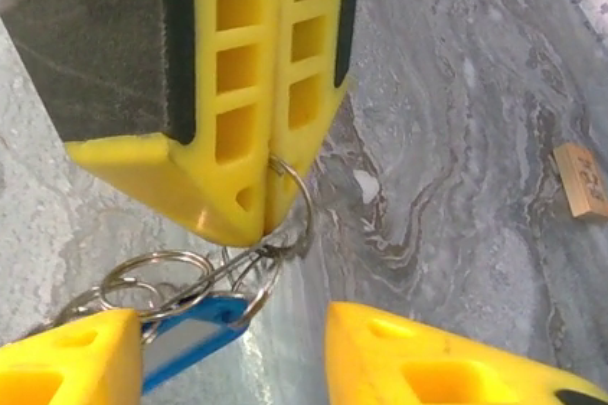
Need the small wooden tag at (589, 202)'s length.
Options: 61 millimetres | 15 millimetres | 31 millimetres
61 millimetres
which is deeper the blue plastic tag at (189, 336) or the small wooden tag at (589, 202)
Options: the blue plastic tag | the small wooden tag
the small wooden tag
